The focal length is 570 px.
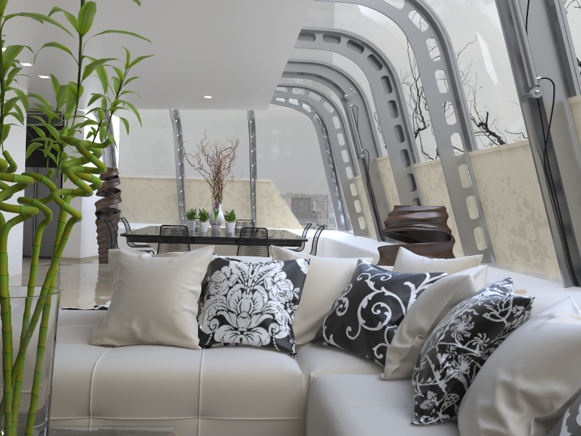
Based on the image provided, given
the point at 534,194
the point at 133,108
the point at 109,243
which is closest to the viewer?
the point at 133,108

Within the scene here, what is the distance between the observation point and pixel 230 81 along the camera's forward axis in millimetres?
7889

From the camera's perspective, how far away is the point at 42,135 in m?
1.66

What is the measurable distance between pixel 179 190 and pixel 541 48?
30.2 feet

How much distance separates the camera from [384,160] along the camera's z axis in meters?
7.82

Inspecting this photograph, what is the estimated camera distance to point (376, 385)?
227 centimetres

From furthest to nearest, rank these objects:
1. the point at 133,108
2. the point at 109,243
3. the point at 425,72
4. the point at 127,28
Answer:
the point at 109,243, the point at 127,28, the point at 425,72, the point at 133,108

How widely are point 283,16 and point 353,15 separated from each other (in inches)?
47.7

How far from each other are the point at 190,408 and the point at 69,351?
645mm

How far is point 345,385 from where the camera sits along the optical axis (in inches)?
90.1

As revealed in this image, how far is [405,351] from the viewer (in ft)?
7.65

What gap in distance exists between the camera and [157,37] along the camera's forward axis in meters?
5.92

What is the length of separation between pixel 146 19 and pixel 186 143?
6561 mm

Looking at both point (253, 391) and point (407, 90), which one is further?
point (407, 90)

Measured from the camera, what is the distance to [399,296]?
2.71 meters

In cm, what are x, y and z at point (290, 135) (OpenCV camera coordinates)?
(-1, -166, 1147)

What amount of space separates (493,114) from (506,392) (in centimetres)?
361

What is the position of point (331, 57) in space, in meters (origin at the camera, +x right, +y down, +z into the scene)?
(0.55, -2.17, 7.71)

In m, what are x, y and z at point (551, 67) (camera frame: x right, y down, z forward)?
(1.64, -0.95, 3.62)

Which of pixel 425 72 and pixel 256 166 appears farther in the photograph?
pixel 256 166

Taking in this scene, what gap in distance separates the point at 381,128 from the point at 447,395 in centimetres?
526

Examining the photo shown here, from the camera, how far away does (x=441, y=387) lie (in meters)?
1.90

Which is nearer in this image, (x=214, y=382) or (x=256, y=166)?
(x=214, y=382)
